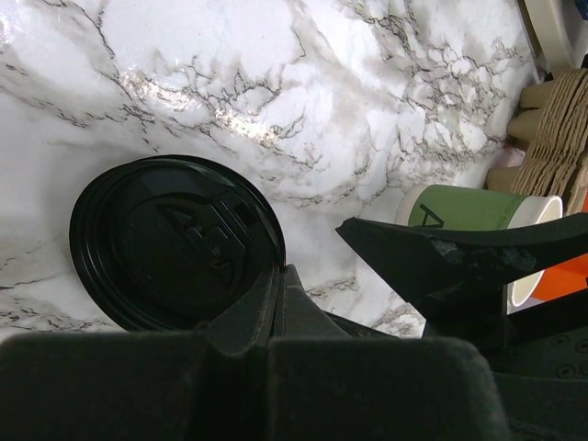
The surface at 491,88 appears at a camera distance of 0.384 m.
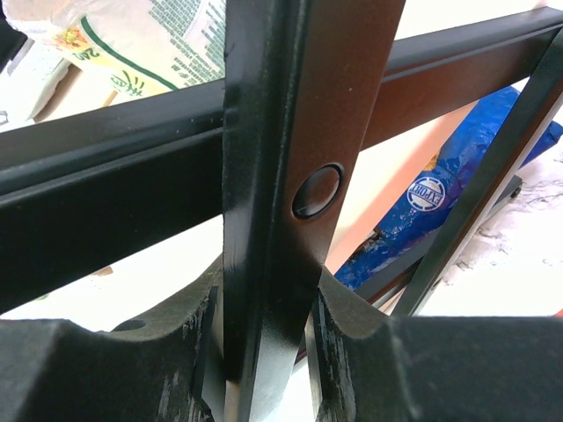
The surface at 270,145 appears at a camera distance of 0.060 m.
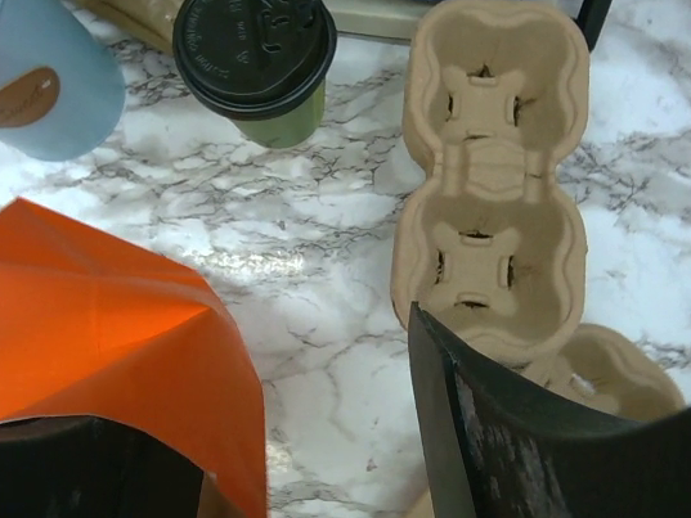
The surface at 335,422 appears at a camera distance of 0.359 m.
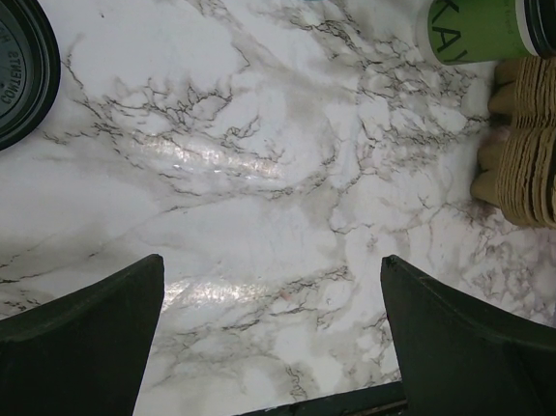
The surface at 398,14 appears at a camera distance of 0.348 m.
